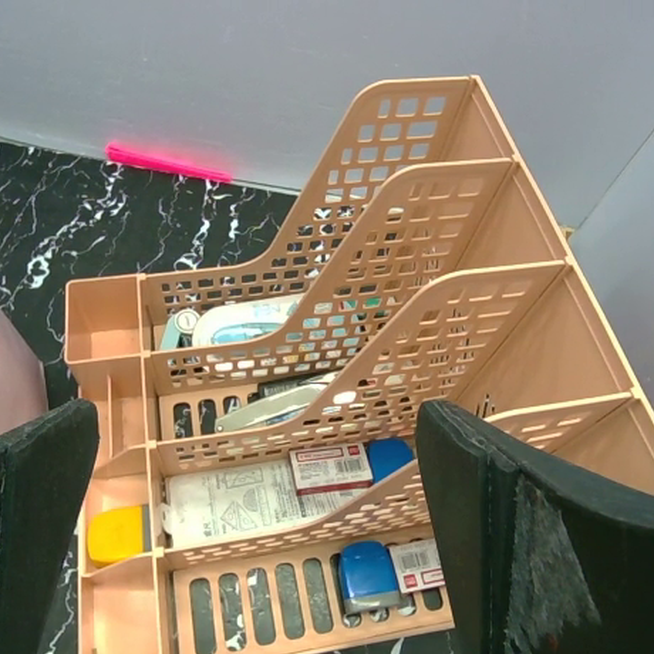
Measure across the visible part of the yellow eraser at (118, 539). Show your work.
Actual size: about 3.9 cm
Edge pixels: (111, 509), (123, 557)
Size in pixels = sqrt((123 - 111)^2 + (557 - 509)^2) = 49 px
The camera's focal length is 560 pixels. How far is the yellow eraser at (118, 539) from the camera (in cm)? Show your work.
Depth = focal length * actual size / size in pixels = 560 * 3.9 / 49 = 44.6 cm
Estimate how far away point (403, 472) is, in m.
0.318
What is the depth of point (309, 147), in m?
0.653
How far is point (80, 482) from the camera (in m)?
0.135
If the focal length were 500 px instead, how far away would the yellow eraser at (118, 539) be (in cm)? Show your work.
Depth = focal length * actual size / size in pixels = 500 * 3.9 / 49 = 39.8 cm
